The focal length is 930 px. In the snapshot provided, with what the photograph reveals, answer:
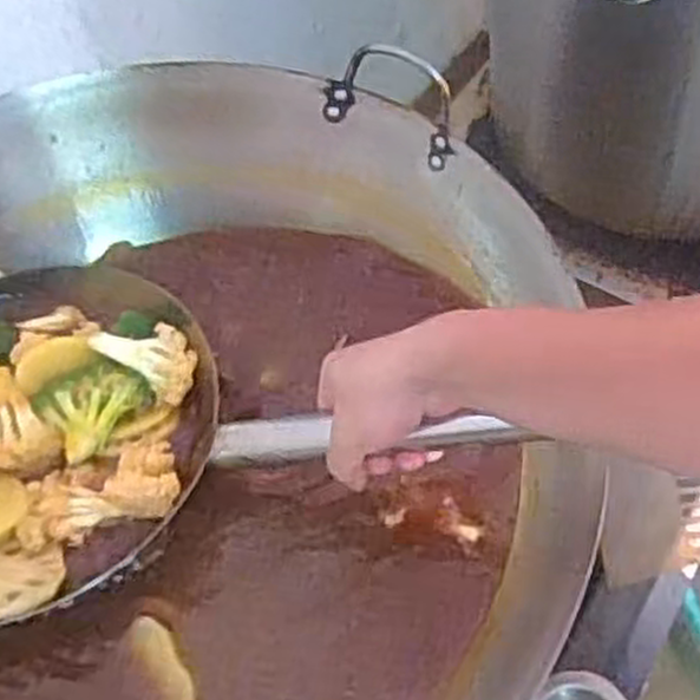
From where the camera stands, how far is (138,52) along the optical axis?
102.8 cm

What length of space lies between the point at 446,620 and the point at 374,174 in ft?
1.107

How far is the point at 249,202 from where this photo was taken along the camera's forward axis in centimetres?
77.8

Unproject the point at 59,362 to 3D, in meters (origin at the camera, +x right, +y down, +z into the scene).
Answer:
(-0.188, 0.004, 0.669)

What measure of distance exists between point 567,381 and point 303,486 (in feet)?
0.796

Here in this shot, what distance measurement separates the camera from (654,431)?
437 mm

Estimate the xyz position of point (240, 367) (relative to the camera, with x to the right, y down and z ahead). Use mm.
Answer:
(-80, 10, 748)

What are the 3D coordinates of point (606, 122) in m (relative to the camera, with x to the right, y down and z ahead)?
(0.271, -0.240, 0.936)

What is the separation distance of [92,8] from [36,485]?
0.529m

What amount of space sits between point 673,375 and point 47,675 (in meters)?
0.411

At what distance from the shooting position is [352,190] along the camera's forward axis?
759 mm

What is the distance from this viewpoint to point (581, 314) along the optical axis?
1.554 ft

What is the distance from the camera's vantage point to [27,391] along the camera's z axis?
67.0cm

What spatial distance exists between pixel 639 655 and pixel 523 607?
0.200 metres

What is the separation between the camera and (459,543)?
0.635 m

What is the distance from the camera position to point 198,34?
1.069 metres

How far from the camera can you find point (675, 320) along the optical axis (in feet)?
1.423

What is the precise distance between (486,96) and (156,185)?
621 millimetres
